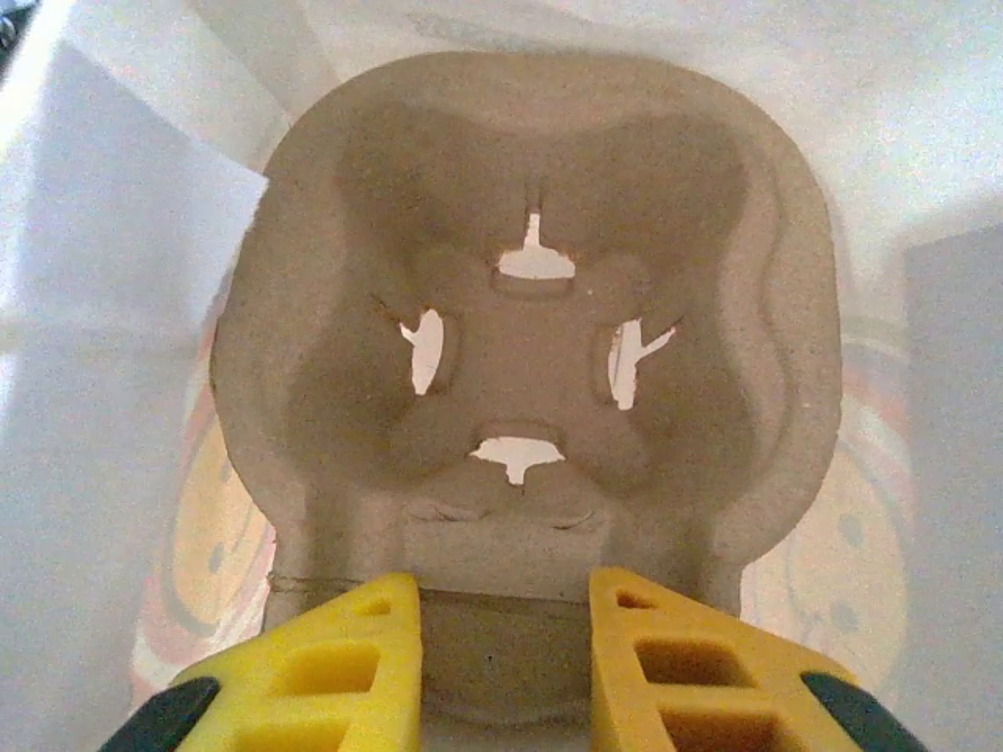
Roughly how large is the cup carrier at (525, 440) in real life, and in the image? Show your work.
True size: about 10.9 cm
Edges: (525, 54), (525, 719)
Size in the image = 719 - 54 = 665 px
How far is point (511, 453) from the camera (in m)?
0.139
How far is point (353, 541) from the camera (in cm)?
9.0
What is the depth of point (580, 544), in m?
0.086
